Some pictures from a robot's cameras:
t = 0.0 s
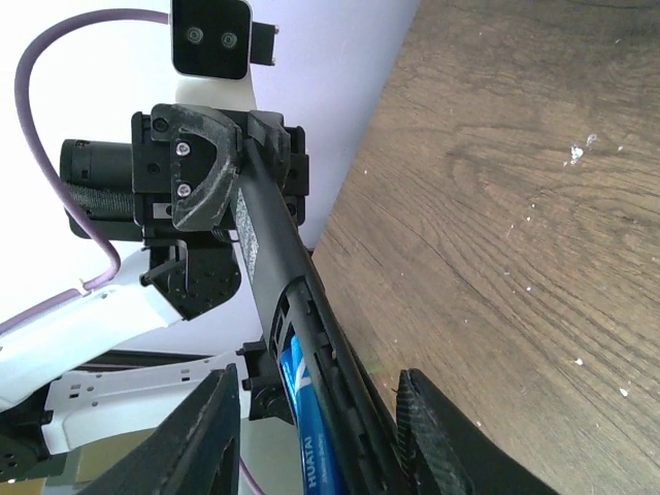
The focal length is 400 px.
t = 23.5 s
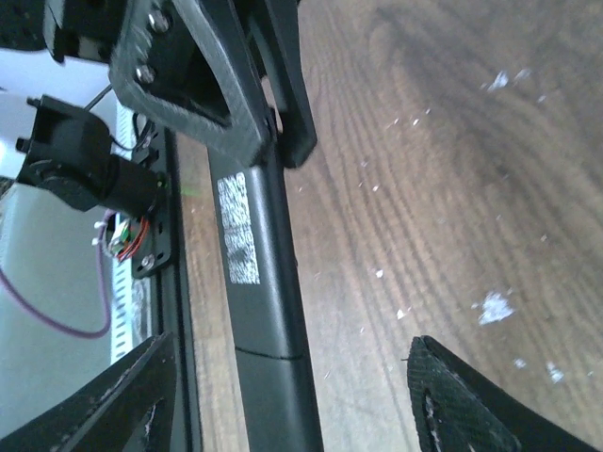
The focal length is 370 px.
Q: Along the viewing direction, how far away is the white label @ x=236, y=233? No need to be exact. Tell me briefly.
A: About 5 in.
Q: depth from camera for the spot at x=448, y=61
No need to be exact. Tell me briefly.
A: Its depth is about 11 in.
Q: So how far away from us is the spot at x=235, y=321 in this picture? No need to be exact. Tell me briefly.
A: About 6 in.
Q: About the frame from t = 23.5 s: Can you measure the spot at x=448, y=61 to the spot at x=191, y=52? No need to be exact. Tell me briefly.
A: They're about 9 in apart.
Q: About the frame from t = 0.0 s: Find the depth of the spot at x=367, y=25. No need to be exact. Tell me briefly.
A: The spot at x=367, y=25 sits about 24 in away.
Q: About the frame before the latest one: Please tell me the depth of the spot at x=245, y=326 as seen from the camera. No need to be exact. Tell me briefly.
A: 33 in, roughly.
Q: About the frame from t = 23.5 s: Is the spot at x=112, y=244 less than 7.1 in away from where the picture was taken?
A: No
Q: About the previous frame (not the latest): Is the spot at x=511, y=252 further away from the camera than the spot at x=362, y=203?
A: No
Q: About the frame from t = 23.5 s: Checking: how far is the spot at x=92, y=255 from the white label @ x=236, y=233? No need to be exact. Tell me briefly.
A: Looks like 18 in.
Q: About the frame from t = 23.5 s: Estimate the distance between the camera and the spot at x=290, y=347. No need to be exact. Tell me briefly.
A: The spot at x=290, y=347 sits about 5 in away.
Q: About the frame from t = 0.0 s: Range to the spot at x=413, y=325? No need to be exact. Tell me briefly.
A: 18 in.
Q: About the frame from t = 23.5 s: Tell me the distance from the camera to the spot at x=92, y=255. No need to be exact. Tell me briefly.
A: It's roughly 20 in from the lens.
